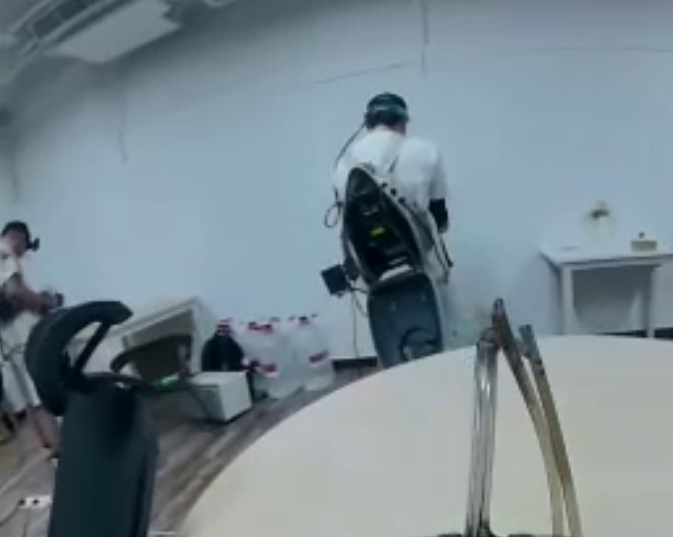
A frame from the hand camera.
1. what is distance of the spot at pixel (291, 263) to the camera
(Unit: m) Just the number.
3.01
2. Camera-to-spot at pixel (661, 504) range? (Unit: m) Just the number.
0.26
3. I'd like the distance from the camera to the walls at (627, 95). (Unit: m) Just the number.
2.11
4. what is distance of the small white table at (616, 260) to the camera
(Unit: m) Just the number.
1.78
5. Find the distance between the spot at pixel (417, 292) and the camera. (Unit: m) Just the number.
1.51
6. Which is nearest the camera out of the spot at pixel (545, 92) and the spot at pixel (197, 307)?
spot at pixel (545, 92)
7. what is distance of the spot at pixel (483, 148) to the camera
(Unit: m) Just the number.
2.48
